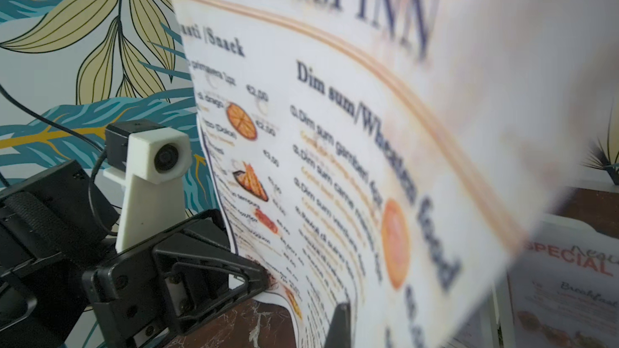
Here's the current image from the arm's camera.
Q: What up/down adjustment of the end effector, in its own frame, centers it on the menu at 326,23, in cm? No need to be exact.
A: up: 8
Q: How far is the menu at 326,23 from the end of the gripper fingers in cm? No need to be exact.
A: 9
